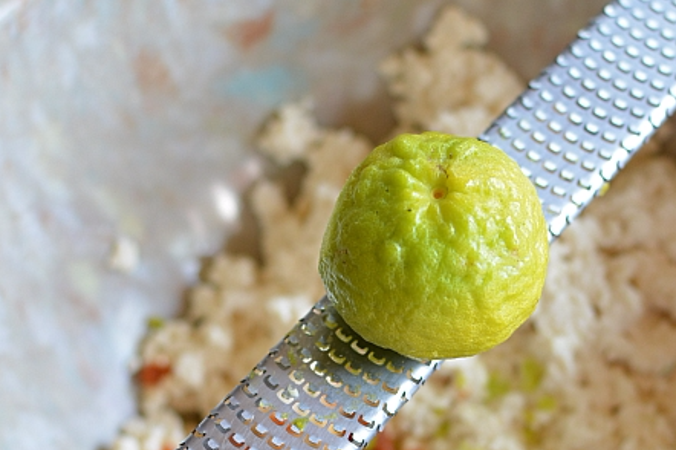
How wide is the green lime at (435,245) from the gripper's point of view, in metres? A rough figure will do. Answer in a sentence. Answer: The span of the green lime at (435,245) from edge to edge is 0.05 m.
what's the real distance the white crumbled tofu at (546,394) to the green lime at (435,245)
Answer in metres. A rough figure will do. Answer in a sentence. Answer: distance from the white crumbled tofu at (546,394) to the green lime at (435,245) is roughly 0.10 m
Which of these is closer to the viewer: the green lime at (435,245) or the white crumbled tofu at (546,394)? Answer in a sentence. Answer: From the camera's viewpoint, the closer of the green lime at (435,245) and the white crumbled tofu at (546,394) is the green lime.
